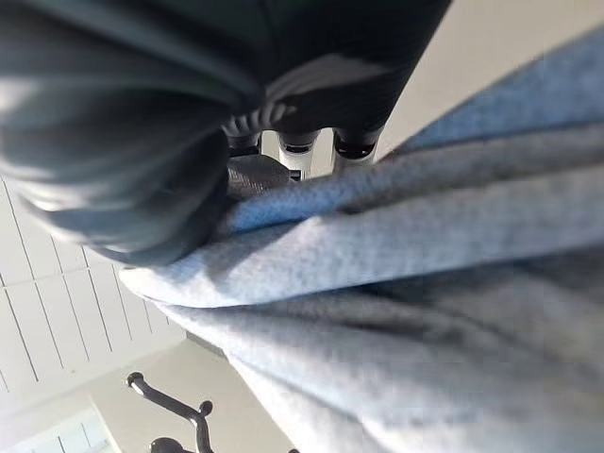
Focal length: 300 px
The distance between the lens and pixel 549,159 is 5.5 centimeters.
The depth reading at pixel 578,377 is 5.2 centimeters.
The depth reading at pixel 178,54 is 5.1 centimeters.
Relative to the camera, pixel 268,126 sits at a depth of 8.7 centimeters.
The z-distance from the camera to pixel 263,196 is 7.3 centimeters.
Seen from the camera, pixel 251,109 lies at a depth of 6.8 centimeters.
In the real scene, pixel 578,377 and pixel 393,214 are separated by 4.3 centimeters, point to point.
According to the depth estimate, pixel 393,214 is 6.1 centimeters from the camera.
